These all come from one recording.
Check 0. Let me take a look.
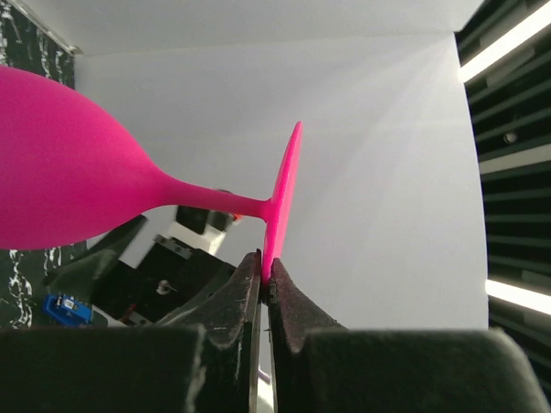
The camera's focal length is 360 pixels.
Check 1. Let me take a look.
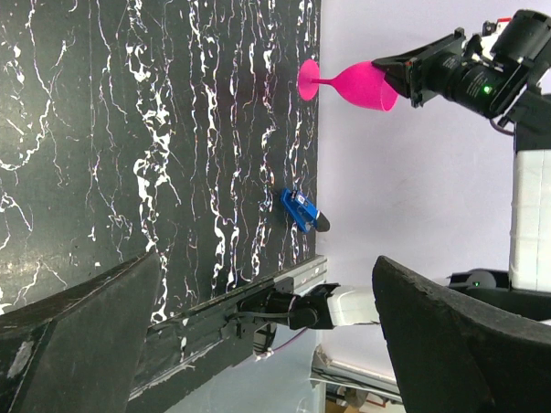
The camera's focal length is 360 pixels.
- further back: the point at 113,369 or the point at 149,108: The point at 149,108.
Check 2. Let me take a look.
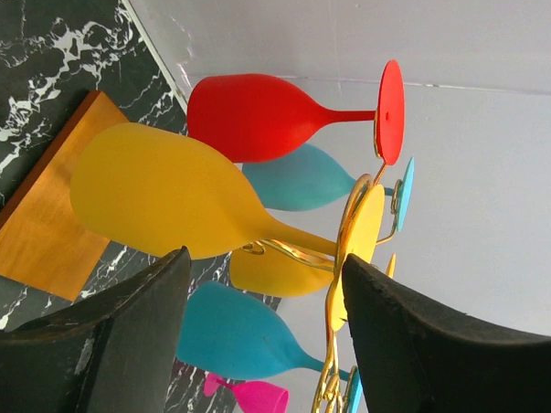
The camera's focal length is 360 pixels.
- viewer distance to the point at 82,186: 21 centimeters.
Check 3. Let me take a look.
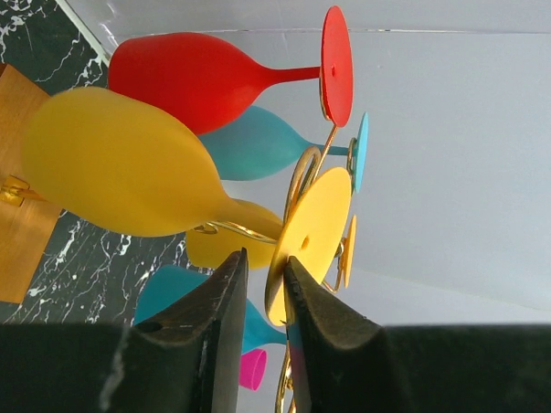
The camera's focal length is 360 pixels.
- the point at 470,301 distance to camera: 94 centimeters.
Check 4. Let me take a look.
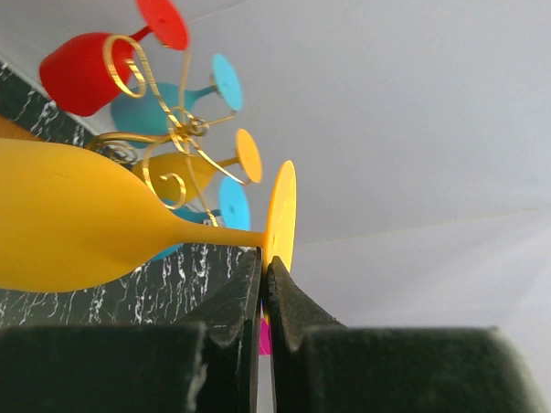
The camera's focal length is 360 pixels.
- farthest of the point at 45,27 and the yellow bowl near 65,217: The point at 45,27.
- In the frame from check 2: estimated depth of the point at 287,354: 31 centimeters.
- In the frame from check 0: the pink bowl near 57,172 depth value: 13 centimeters.
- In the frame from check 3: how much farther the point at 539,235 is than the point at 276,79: 38 centimeters.
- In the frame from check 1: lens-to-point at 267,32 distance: 66 centimeters.
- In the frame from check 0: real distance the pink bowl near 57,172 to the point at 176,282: 24 centimeters.
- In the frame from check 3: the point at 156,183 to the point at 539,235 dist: 70 centimeters.
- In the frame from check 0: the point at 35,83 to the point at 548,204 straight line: 276 centimeters.
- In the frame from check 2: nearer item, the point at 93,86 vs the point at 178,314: The point at 178,314.
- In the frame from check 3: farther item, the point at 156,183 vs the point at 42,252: The point at 42,252.
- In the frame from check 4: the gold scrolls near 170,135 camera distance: 39 centimeters.
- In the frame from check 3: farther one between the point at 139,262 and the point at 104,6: The point at 139,262.
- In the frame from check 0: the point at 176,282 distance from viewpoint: 35 centimeters.
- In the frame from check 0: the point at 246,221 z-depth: 88 centimeters.
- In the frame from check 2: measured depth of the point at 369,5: 35 centimeters.
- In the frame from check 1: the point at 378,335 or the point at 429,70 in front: The point at 429,70.
